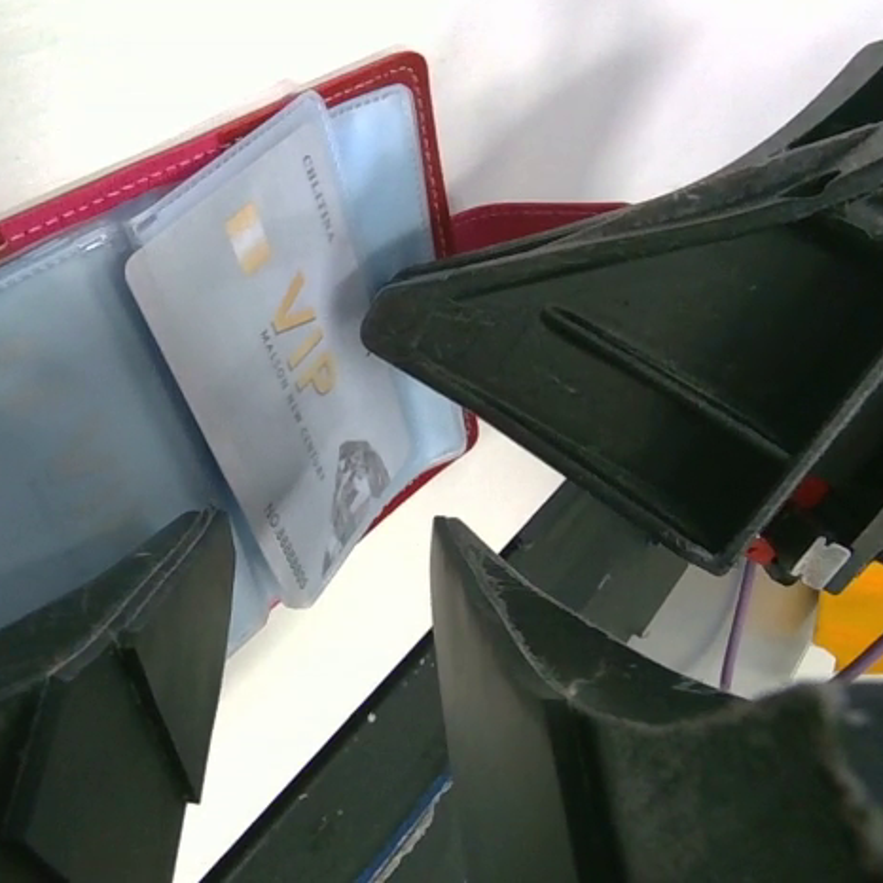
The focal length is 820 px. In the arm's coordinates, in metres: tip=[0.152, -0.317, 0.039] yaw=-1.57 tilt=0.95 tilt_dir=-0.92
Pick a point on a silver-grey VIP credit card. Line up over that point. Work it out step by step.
Silver-grey VIP credit card: pixel (287, 372)
Going straight down, the gripper lands at: (245, 492)
Error right in the picture ≈ 0.013 m
Error up in the picture ≈ 0.022 m
Picture right, in the arm's axes = (cos(yaw), sin(yaw)) = (cos(-1.57), sin(-1.57)) = (0.001, -1.000)
Picture up, in the arm's axes = (-sin(yaw), cos(yaw)) = (1.000, 0.001)
Move = error right × picture right + error up × picture up = 0.013 × (0.001, -1.000) + 0.022 × (1.000, 0.001) = (0.022, -0.013) m
Goal = tip + move = (0.152, -0.317) + (0.022, -0.013) = (0.174, -0.330) m
Length of the move = √(0.022² + (-0.013)²) = 0.026 m
Already lined up (within 0.02 m)? 0.026 ≥ 0.02, so no
